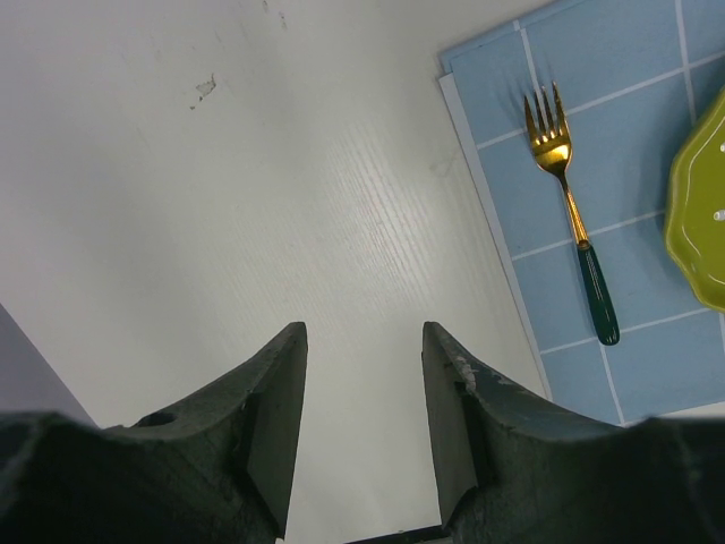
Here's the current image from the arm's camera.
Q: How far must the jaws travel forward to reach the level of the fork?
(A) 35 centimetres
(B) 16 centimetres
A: B
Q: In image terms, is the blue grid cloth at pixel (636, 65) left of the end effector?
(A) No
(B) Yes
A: A
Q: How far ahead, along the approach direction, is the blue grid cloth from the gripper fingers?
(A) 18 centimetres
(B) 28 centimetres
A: A
